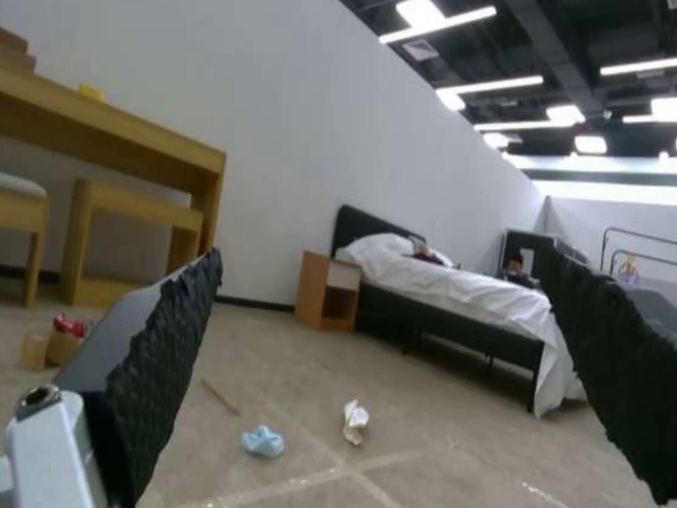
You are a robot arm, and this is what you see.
Input: Of the spot at pixel (560, 393) and the spot at pixel (322, 0), which one is farther from the camera?
A. the spot at pixel (322, 0)
B. the spot at pixel (560, 393)
Output: A
Input: Which of these two is further from the camera: the spot at pixel (513, 93), the spot at pixel (400, 401)?
A. the spot at pixel (513, 93)
B. the spot at pixel (400, 401)
Output: A
Input: need distance the spot at pixel (322, 0) to the spot at pixel (135, 79)
A. 160 cm
B. 283 cm
C. 501 cm
Output: A
Input: Between the spot at pixel (560, 393) and the spot at pixel (38, 98), how far is it?
A. 132 cm
B. 288 cm
C. 60 cm
D. 631 cm
Output: B
Input: What's the distance to the spot at pixel (38, 98) from the camera position?
A. 372 cm
B. 261 cm
C. 532 cm
D. 182 cm
Output: D
